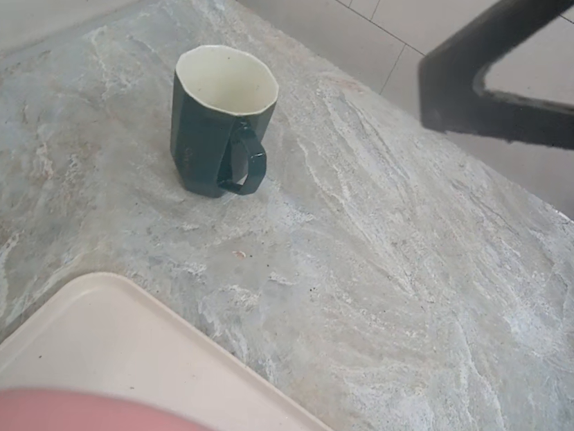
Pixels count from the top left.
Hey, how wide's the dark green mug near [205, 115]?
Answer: Around 0.078 m
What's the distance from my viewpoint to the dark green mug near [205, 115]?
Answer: Around 0.361 m
